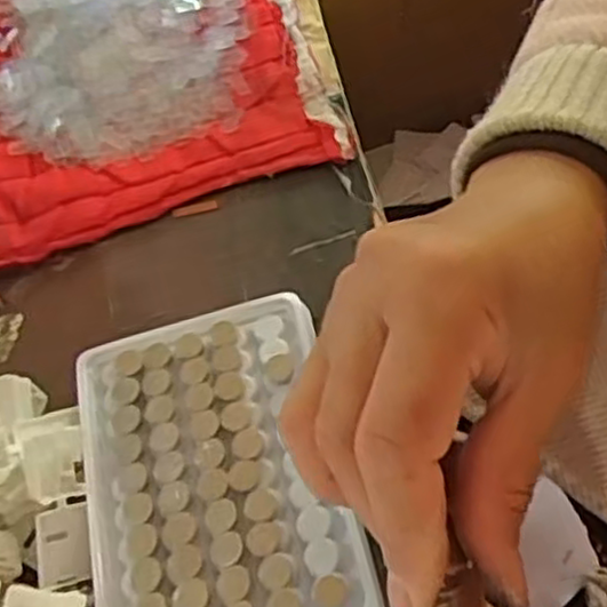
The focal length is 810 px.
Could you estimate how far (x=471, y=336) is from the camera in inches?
7.64

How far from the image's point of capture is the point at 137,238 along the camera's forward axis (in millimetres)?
399

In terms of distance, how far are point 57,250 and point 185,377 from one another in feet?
0.361

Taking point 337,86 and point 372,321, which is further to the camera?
point 337,86

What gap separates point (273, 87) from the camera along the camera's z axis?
1.393 feet

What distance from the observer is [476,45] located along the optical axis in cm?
106.9

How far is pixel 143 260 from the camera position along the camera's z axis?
39.2 centimetres

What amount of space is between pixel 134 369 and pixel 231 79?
175mm

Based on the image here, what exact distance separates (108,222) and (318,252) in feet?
0.343

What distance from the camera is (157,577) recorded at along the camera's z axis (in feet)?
0.990

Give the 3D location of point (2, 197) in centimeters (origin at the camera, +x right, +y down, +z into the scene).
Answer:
(-14.9, -5.5, 41.5)

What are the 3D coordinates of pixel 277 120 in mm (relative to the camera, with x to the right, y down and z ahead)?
(-13, -95, 411)

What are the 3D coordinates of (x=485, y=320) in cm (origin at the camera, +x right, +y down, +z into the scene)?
(4.4, 0.4, 19.5)

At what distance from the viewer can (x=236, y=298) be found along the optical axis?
1.232ft

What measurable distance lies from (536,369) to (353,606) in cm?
12.7

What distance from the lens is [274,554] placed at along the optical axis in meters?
0.299

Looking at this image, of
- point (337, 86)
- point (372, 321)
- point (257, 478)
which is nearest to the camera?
point (372, 321)

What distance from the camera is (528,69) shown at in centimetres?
29.5

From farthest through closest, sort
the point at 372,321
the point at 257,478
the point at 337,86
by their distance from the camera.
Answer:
the point at 337,86, the point at 257,478, the point at 372,321

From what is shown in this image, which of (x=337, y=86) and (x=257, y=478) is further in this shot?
(x=337, y=86)

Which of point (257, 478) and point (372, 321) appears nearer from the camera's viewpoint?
point (372, 321)

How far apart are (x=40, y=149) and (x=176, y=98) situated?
74 mm
